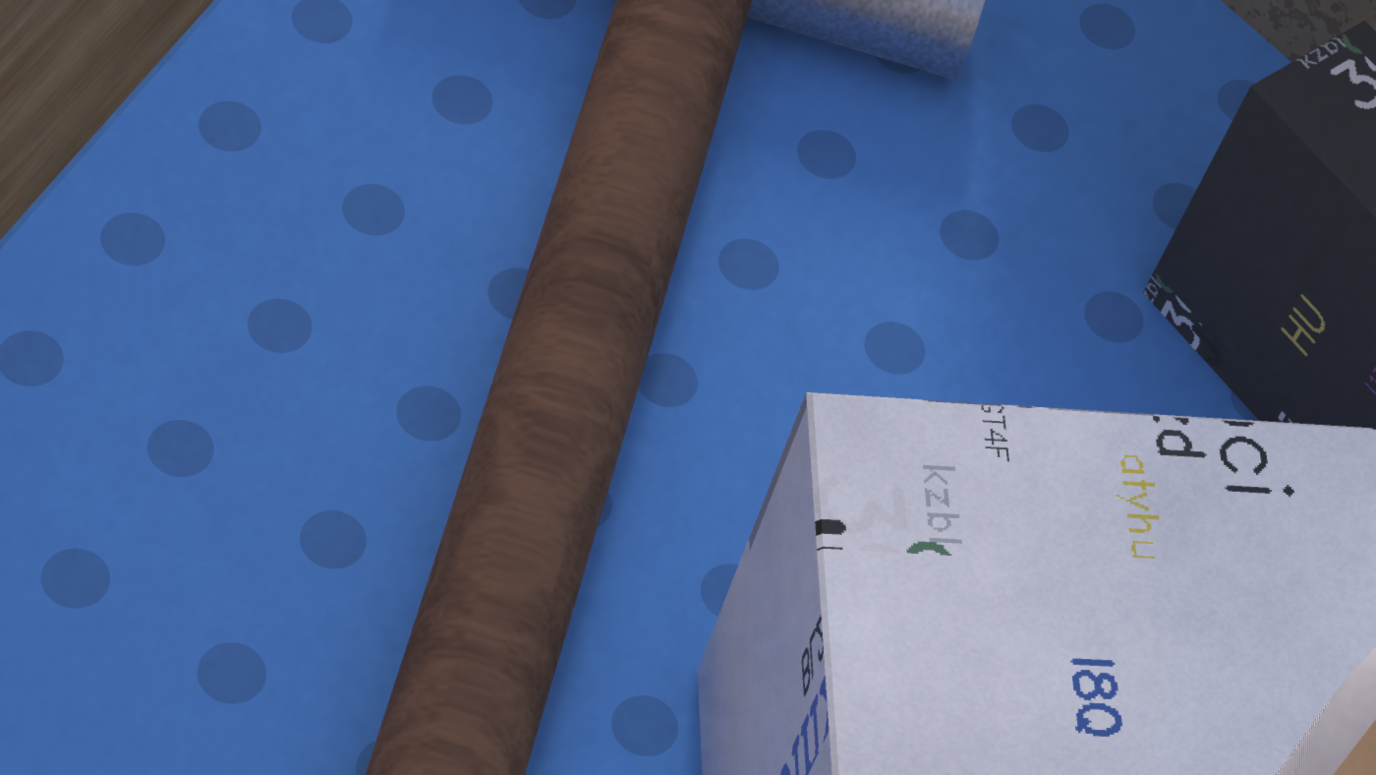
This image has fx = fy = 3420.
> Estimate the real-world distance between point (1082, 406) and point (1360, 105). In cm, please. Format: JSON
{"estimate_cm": 7.9}
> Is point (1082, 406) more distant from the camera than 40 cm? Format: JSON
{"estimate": true}
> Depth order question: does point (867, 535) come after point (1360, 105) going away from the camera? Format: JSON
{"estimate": false}
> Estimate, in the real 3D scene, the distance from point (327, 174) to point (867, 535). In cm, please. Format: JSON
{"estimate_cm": 17.2}
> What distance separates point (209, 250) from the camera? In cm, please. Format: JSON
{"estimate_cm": 62.2}
